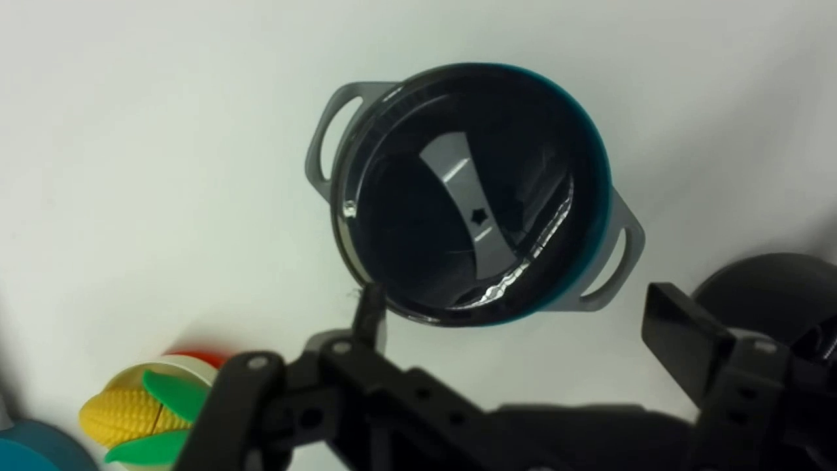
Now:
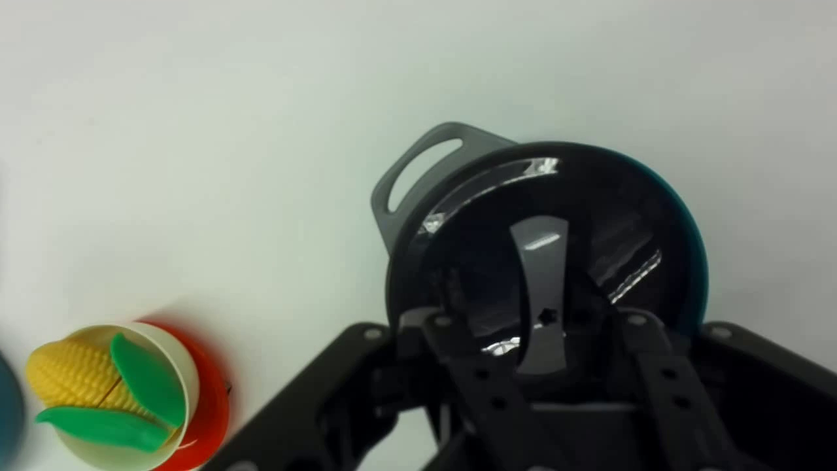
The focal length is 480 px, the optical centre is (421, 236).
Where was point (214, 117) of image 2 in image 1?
[155, 157]
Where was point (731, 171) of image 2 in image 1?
[617, 40]
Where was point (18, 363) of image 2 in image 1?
[71, 425]
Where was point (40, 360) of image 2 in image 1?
[89, 413]
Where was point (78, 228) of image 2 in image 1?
[78, 297]
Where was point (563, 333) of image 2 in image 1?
[499, 227]
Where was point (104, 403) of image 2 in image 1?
[156, 429]
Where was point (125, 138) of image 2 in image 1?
[85, 204]
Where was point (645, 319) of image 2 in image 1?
on the gripper
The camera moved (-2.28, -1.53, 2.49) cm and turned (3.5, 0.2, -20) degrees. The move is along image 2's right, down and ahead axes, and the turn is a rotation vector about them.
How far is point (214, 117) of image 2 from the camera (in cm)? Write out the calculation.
In image 1: (155, 157)
Lens distortion: small
Corrected for the turn = (155, 157) rotated by (-3.5, -0.2, 20) degrees = (194, 101)
Shift in x = 194 - 214 = -20 px
Pixels from centre = 194 - 421 = -227 px
Depth = (focal length * move right - pixels from centre * move ahead) / shift = (480 * (-2.28) - (-227) * 2.49) / (-20) = (-1094.4 - (-565.23)) / (-20) = -529.17 / (-20) = 26.5 cm
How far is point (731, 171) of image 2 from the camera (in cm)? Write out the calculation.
In image 1: (617, 40)
Lens distortion: small
Corrected for the turn = (617, 40) rotated by (-3.5, -0.2, 20) degrees = (661, 149)
Shift in x = 661 - 731 = -70 px
Pixels from centre = 661 - 421 = 240 px
Depth = (focal length * move right - pixels from centre * move ahead) / shift = (480 * (-2.28) - 240 * 2.49) / (-70) = (-1094.4 - 597.6) / (-70) = -1692 / (-70) = 24.2 cm
